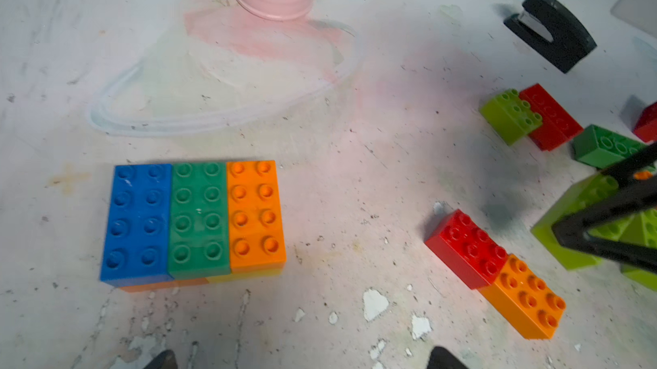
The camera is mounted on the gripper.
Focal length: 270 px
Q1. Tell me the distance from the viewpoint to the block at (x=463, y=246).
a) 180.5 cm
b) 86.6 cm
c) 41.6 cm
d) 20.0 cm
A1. d)

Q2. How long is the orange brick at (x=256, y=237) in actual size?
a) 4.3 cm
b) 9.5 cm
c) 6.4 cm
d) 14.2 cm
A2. c)

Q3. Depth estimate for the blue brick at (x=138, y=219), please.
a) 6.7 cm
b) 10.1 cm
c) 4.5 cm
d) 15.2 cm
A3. d)

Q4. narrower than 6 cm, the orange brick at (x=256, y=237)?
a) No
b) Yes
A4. b)

